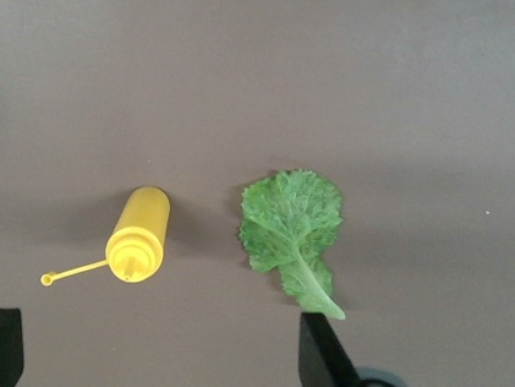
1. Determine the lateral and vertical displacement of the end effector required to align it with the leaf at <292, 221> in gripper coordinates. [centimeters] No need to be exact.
The gripper should go 12 centimeters to the right and 6 centimeters down.
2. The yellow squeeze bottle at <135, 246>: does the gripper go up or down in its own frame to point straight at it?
Move the gripper down.
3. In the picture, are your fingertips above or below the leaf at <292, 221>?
In the picture, the fingertips are below the leaf at <292, 221>.
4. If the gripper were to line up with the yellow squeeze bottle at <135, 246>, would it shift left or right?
Looks like left.
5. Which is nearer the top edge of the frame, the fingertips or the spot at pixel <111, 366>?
The fingertips are closer to the top edge than the spot at pixel <111, 366>.
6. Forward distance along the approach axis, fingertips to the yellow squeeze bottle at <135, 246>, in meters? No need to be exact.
Around 0.21 meters forward.
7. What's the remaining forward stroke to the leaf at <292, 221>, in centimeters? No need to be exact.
About 34 centimeters, forward only.
